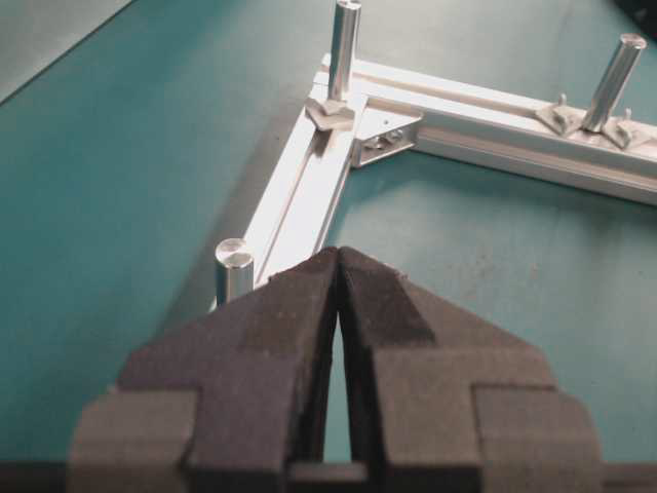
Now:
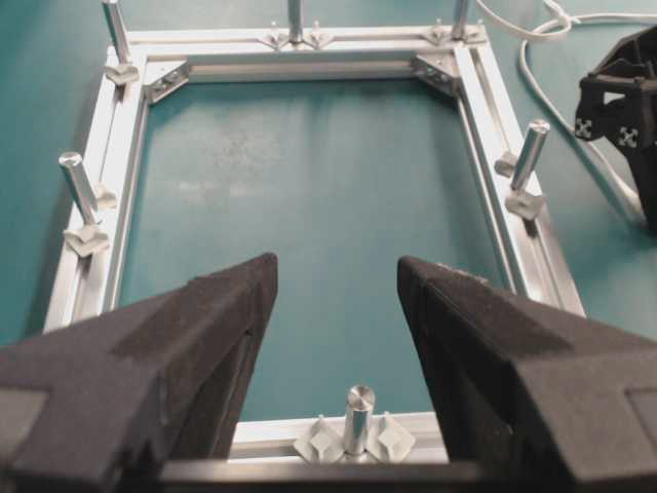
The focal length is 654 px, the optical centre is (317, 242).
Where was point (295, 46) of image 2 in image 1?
[586, 137]
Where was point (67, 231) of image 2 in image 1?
hidden
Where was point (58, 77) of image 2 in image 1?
[236, 95]
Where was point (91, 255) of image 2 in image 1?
hidden
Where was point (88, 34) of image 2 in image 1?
[290, 50]
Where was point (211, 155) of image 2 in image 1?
[430, 270]
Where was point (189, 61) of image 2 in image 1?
[425, 119]
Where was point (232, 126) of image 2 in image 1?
[467, 232]
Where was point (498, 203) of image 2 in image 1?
out of view
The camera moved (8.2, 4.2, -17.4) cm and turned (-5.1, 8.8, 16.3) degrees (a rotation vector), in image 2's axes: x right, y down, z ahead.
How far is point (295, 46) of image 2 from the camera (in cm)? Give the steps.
Same point in image 1: (586, 137)
Lens distortion: small
With the camera's turn undone = (586, 137) rotated by (5.1, -8.8, -16.3) degrees = (434, 27)
Shift in x = 434 − 295 = 139 px
Pixels from centre = 434 − 317 = 117 px
Depth = (focal length × move right − pixels from centre × move ahead) / shift = (654 × 8.2 − 117 × (-17.4)) / 139 = (5362.8 − (-2035.8)) / 139 = 7398.6 / 139 = 53.2 cm
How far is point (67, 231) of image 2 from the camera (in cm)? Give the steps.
Same point in image 1: hidden, so can't triangulate
Depth ≈ 39.2 cm
